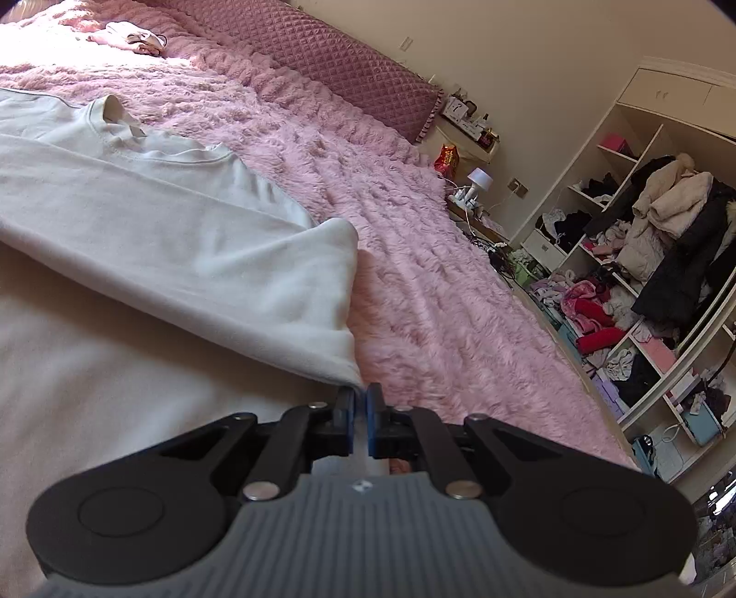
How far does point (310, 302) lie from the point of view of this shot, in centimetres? The camera is 18.3 centimetres from point (310, 302).
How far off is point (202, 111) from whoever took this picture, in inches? The depth is 19.3 inches.
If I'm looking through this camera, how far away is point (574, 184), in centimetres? The camera is 223.5 centimetres from point (574, 184).
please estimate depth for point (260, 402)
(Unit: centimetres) The camera is 13.1 centimetres from point (260, 402).
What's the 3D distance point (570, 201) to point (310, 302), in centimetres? Around 285.1 centimetres.
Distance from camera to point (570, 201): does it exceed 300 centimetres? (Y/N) N
